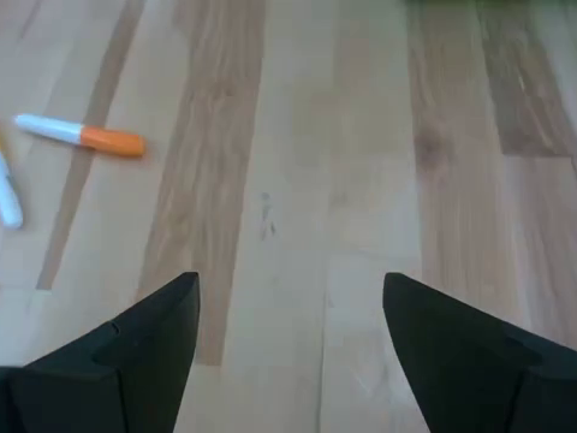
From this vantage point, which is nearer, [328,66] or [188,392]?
[188,392]

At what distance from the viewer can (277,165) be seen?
0.209 metres

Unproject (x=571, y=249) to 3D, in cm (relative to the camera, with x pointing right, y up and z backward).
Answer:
(12.8, -1.5, -18.7)

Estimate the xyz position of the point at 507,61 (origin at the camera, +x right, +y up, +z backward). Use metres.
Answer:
(0.126, 0.089, -0.235)

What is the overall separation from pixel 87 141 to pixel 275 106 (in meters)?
0.108

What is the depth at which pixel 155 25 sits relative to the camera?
0.258 metres

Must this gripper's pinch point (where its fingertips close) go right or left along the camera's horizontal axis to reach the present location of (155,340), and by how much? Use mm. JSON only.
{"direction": "left", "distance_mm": 25}

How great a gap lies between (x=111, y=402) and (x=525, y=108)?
24.2 cm

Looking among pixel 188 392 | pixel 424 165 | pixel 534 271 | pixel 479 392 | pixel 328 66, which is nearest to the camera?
pixel 479 392

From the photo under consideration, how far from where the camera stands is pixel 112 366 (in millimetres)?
56

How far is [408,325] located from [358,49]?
0.644 feet

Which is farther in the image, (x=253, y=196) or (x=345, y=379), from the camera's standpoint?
(x=253, y=196)

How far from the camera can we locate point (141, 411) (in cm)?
6.5

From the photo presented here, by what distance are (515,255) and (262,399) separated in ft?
0.427

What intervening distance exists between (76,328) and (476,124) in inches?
8.97

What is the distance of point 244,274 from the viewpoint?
18.4 cm

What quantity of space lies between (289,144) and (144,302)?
0.147 m

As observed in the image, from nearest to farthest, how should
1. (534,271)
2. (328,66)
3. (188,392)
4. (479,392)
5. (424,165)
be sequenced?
(479,392) → (188,392) → (534,271) → (424,165) → (328,66)

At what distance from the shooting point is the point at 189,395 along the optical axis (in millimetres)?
162

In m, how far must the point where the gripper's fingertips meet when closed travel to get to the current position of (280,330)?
0.071

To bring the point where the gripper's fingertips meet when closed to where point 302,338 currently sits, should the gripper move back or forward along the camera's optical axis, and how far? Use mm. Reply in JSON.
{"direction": "forward", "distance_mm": 62}

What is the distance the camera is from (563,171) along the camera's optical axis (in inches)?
8.04

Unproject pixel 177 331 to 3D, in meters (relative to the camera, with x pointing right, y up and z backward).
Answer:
(-0.024, -0.025, -0.082)

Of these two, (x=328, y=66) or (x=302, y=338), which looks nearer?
(x=302, y=338)

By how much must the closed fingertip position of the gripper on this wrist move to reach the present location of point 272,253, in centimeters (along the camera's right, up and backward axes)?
(-0.9, 0.1, -7.9)

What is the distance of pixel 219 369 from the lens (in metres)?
0.166

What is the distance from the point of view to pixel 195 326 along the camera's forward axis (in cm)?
9.7
